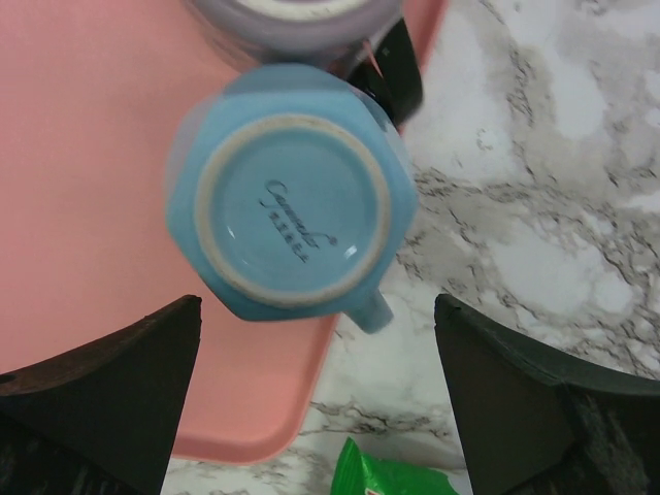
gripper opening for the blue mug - 6.3 centimeters.
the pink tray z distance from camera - 19.4 centimeters.
